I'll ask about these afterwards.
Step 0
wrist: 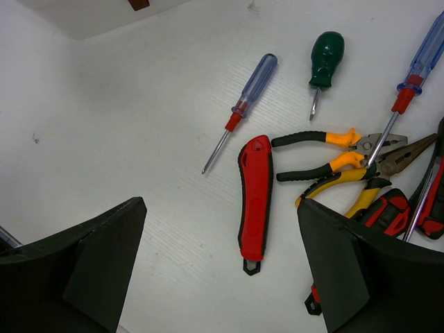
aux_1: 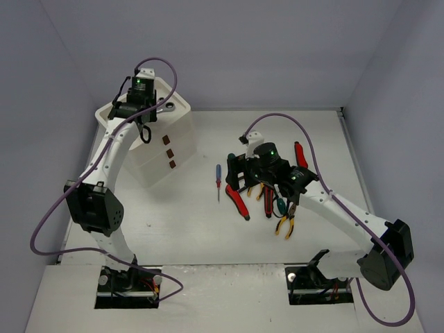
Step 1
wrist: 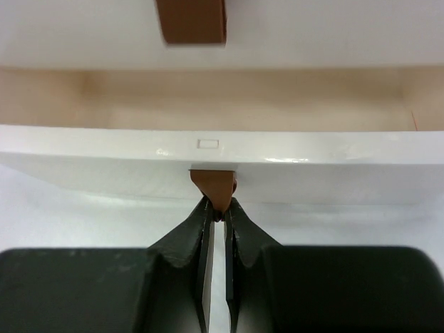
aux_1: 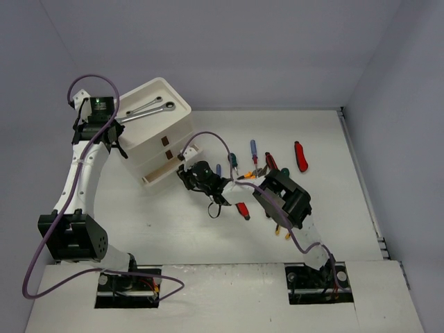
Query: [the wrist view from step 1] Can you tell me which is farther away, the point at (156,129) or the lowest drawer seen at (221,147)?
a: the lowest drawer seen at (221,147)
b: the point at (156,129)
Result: b
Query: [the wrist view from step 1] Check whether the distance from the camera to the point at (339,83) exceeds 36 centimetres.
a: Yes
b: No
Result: b
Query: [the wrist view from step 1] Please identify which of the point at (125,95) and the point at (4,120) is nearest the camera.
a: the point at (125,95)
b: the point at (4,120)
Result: b
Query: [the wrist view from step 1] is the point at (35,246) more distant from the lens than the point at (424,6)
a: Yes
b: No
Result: a
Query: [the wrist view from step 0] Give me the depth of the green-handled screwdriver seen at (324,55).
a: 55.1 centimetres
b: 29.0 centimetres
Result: b
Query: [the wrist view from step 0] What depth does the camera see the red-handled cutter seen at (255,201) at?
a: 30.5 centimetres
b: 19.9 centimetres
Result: a
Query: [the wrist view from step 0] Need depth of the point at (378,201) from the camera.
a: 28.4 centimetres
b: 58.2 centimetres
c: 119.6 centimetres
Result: a
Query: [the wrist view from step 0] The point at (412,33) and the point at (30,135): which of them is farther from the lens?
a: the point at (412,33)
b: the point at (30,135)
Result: b
